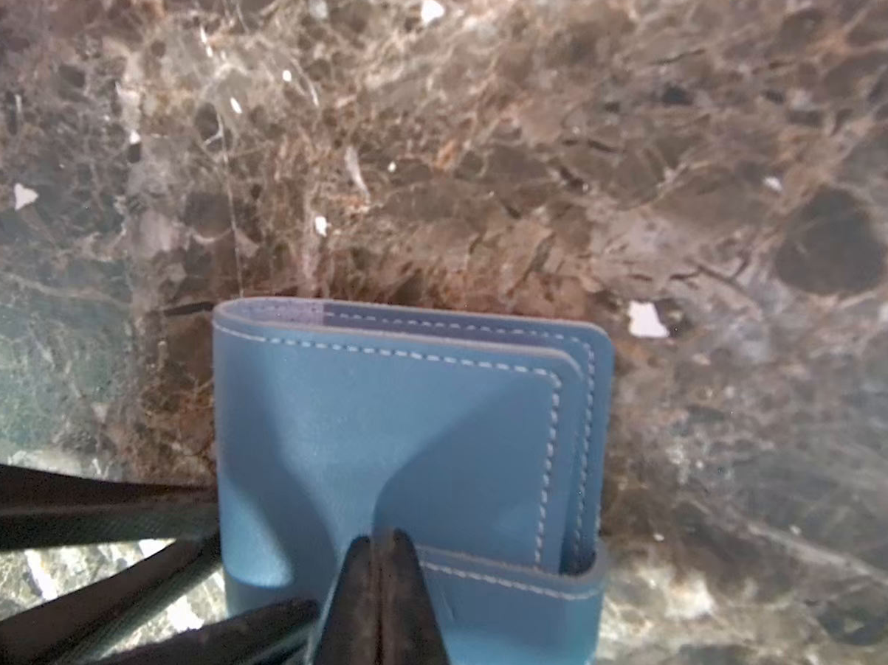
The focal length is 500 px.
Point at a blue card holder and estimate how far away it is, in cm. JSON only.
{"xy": [422, 421], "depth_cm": 9.1}
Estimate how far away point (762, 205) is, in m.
0.085
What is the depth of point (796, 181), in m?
0.083
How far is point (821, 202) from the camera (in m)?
0.083
